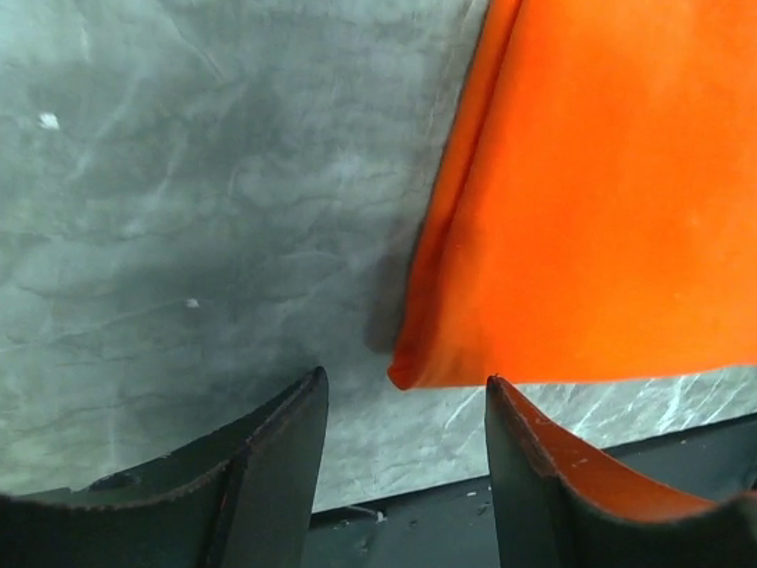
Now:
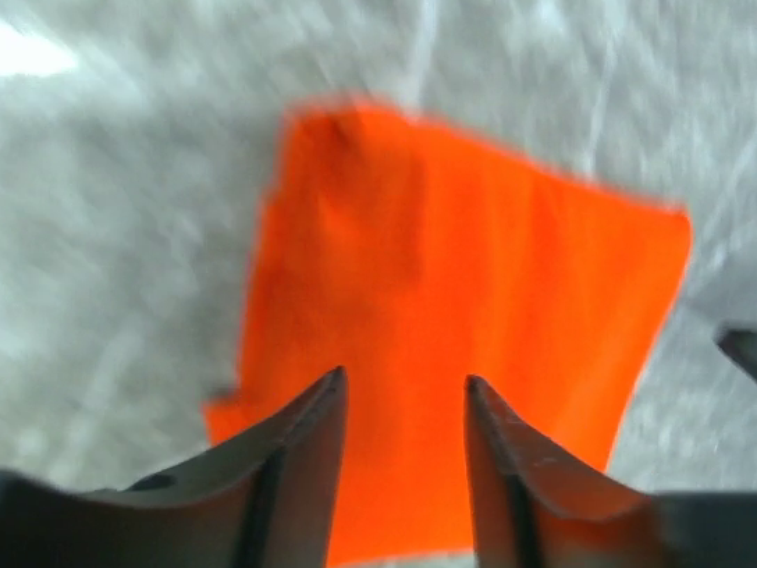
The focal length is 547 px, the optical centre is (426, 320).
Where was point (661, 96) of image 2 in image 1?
out of view
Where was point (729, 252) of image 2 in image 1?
out of view
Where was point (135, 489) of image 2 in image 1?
on the gripper
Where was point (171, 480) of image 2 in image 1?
on the gripper
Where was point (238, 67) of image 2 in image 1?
out of view
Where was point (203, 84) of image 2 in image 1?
out of view
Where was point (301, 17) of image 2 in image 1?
out of view
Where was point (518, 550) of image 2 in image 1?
on the gripper
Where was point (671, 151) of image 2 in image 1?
out of view
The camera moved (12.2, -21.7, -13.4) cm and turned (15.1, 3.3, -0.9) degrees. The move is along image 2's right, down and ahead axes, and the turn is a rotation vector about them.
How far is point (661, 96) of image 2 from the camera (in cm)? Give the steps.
In image 1: out of view, so can't triangulate
Depth ~ 30.2 cm
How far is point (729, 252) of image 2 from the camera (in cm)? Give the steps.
In image 1: out of view, so can't triangulate
Depth ~ 38.6 cm
